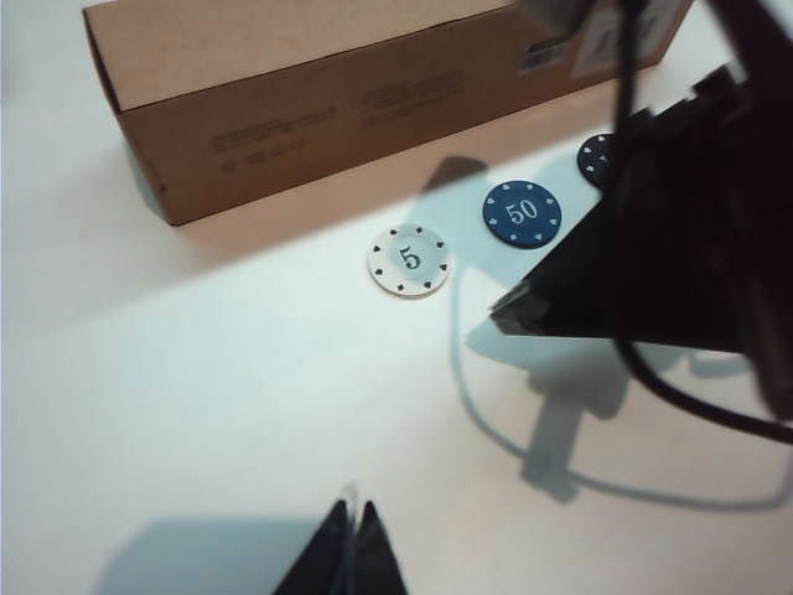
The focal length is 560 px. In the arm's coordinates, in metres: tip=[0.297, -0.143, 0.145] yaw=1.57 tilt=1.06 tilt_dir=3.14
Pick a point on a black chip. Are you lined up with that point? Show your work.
Black chip: pixel (597, 156)
Going straight down, the gripper lands at: (371, 588)
Gap right in the picture ≈ 0.106 m
Gap up in the picture ≈ 0.201 m
Picture right, in the arm's axes = (cos(yaw), sin(yaw)) = (cos(1.57), sin(1.57)) = (0.001, 1.000)
Picture up, in the arm's axes = (-sin(yaw), cos(yaw)) = (-1.000, 0.001)
Move = gap right × picture right + gap up × picture up = 0.106 × (0.001, 1.000) + 0.201 × (-1.000, 0.001) = (-0.201, 0.106) m
Goal = tip + move = (0.297, -0.143) + (-0.201, 0.106) = (0.096, -0.037) m
Length of the move = √((-0.201)² + 0.106²) = 0.227 m
Lined up (within 0.02 m)? 0.227 ≥ 0.02, so no
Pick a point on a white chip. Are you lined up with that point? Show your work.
White chip: pixel (409, 260)
Going straight down, the gripper lands at: (371, 588)
Gap right in the picture ≈ 0.010 m
Gap up in the picture ≈ 0.132 m
Picture right, in the arm's axes = (cos(yaw), sin(yaw)) = (cos(1.57), sin(1.57)) = (0.001, 1.000)
Picture up, in the arm's axes = (-sin(yaw), cos(yaw)) = (-1.000, 0.001)
Move = gap right × picture right + gap up × picture up = 0.010 × (0.001, 1.000) + 0.132 × (-1.000, 0.001) = (-0.132, 0.010) m
Goal = tip + move = (0.297, -0.143) + (-0.132, 0.010) = (0.165, -0.133) m
Length of the move = √((-0.132)² + 0.010²) = 0.132 m
Lined up (within 0.02 m)? 0.132 ≥ 0.02, so no
